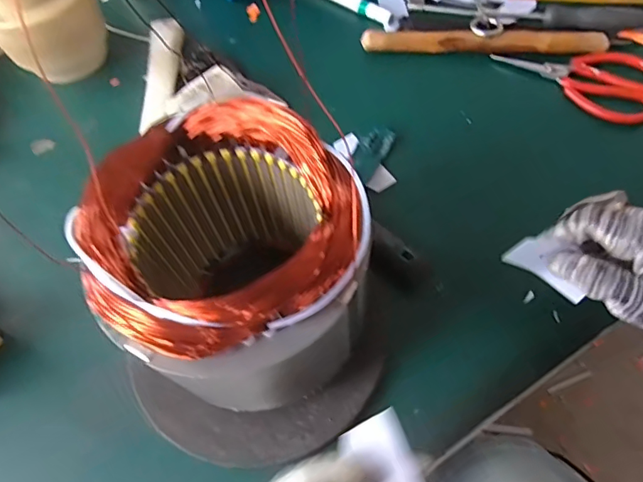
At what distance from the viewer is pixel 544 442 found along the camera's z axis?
990mm

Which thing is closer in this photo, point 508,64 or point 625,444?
point 508,64

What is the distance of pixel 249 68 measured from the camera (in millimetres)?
532

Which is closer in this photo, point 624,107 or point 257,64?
point 624,107

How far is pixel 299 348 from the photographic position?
251 mm

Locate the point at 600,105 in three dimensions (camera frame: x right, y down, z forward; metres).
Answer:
(0.270, -0.131, 0.466)

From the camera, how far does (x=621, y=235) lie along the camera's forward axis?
286 mm

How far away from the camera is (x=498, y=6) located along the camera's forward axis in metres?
0.545

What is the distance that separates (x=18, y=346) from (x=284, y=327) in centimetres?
29.4

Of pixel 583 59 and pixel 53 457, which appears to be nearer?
pixel 53 457

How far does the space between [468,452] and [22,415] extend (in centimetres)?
41.3

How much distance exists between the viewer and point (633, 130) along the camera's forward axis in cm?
46.1

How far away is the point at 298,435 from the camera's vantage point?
1.118 feet

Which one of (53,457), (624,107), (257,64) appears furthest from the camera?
(257,64)

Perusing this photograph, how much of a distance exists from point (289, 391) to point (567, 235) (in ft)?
0.671

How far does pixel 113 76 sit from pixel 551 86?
1.535 ft

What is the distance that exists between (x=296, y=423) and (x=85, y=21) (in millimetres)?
457

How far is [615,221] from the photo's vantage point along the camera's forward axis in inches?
11.37

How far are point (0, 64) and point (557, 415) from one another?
1.110 m

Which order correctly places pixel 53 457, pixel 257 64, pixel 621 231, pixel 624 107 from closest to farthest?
pixel 621 231, pixel 53 457, pixel 624 107, pixel 257 64

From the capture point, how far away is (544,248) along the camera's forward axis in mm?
319

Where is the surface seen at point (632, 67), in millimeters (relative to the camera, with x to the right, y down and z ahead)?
(313, -175, 485)

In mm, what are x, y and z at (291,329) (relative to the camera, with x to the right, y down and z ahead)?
(-15, 45, 248)
